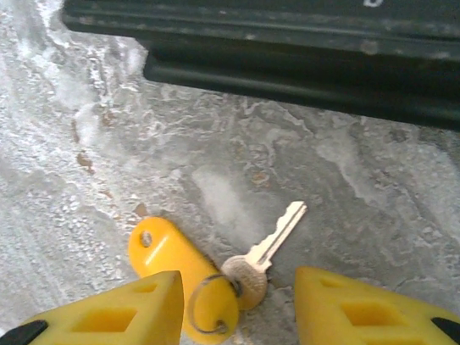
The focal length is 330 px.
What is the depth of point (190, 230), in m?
0.12
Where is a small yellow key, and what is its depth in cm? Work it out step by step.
Pixel: (159, 248)
Opposite edges: (138, 223), (230, 335)
Span in pixels = √((230 − 138)² + (335 − 223)²) = 145 px
True span ≈ 4.9 cm
Distance from the camera = focal length × true span / span in pixels = 330 × 4.9 / 145 = 11.2 cm
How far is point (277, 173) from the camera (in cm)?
10.8
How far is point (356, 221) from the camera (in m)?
0.10
